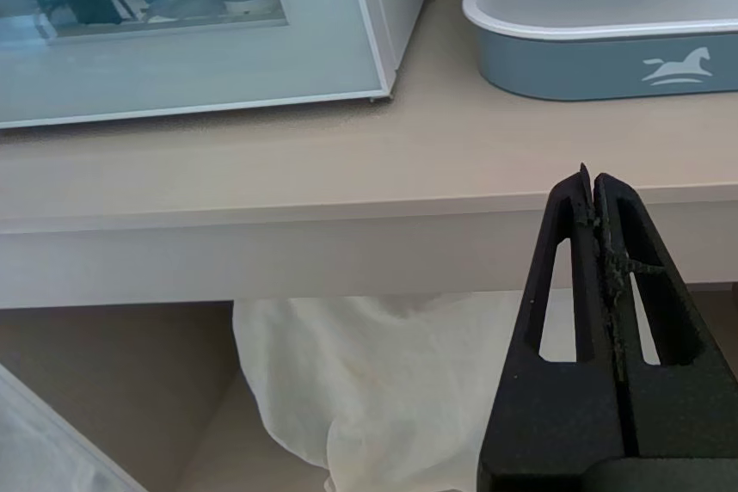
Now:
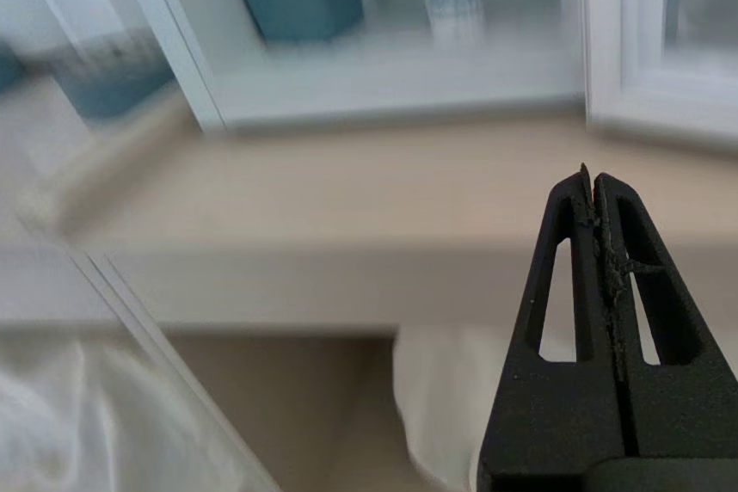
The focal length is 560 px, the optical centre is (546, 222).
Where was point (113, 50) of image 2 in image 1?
out of view
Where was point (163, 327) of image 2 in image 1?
out of view
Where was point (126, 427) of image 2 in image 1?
out of view
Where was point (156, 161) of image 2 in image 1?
out of view
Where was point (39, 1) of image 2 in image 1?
out of view
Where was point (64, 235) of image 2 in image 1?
out of view
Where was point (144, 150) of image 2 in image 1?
out of view
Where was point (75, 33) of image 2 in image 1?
out of view
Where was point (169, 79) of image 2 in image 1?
out of view
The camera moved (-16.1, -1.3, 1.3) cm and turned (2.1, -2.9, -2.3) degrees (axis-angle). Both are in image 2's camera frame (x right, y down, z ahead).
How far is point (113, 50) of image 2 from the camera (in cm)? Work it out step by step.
Same point in image 1: out of view, so can't triangulate
Depth by eye ≈ 58.3 cm
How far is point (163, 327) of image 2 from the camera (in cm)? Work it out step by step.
Same point in image 1: out of view, so can't triangulate
Depth by eye ≈ 48.5 cm
